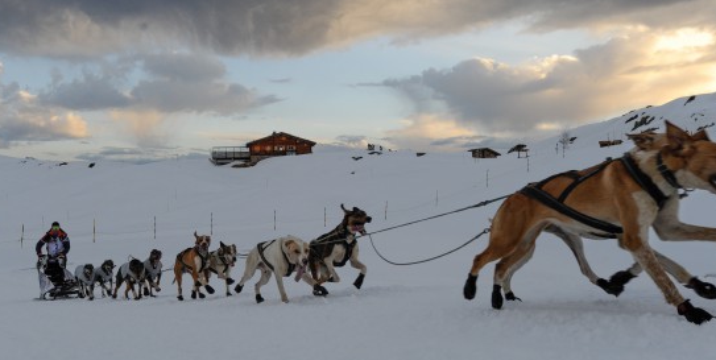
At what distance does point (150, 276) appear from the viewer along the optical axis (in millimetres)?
14415

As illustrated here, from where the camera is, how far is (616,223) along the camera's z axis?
4.73 m

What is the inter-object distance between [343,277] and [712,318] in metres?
11.5

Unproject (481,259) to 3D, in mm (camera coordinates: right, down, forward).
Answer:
(1186, 757, 5453)

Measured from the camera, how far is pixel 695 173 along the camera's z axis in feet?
14.2

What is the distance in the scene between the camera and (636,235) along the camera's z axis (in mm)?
4478

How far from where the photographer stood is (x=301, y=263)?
33.5 feet

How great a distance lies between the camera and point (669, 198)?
4.60 meters

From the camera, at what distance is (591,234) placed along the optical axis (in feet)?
16.6

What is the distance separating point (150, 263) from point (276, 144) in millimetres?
62544

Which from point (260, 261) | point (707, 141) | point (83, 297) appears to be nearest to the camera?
point (707, 141)

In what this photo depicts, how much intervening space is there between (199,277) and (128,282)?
7.38ft

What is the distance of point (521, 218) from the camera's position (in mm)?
5329

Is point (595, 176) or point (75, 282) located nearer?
point (595, 176)

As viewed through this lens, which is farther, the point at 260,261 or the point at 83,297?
the point at 83,297

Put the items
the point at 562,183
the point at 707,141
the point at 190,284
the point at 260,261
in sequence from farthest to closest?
the point at 190,284, the point at 260,261, the point at 562,183, the point at 707,141

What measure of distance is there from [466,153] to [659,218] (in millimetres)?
71009

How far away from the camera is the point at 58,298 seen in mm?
15147

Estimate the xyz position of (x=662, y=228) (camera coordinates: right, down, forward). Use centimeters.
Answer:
(260, 42, 481)

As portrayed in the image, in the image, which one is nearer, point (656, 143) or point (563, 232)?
point (656, 143)

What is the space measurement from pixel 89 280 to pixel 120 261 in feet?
34.8

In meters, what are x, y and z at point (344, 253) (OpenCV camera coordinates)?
(-0.25, 1.40, 10.86)

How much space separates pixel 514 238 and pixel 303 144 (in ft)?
242
